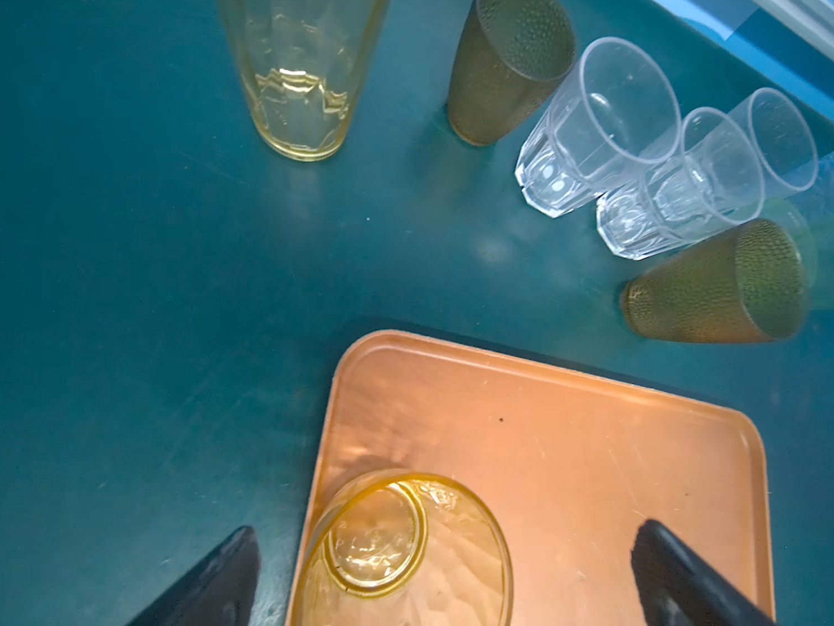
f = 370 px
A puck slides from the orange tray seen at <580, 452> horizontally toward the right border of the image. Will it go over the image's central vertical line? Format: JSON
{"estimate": "no"}
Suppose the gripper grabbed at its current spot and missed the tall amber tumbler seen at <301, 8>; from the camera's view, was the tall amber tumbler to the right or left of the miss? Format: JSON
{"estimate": "left"}
